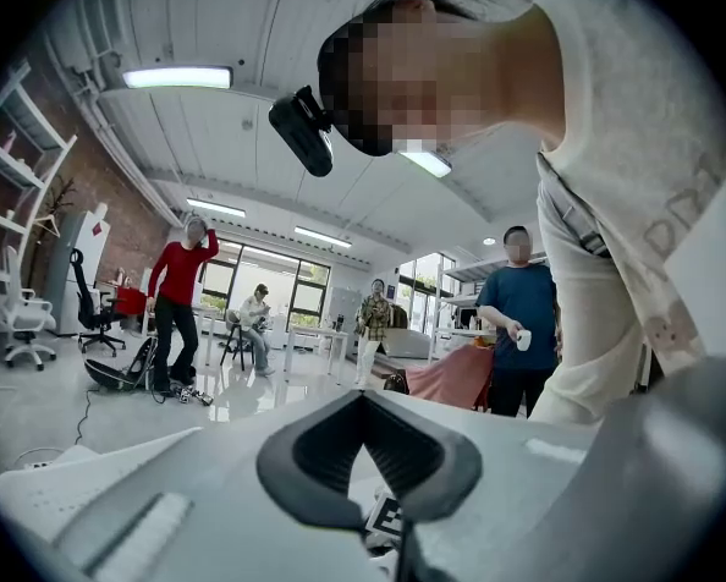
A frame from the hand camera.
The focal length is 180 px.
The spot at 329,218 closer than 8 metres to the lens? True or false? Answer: True.
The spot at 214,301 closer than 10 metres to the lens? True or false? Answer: True.
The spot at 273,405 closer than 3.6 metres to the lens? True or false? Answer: True.
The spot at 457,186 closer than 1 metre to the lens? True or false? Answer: False.
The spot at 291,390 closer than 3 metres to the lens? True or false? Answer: True.
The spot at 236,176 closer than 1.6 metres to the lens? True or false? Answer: False.
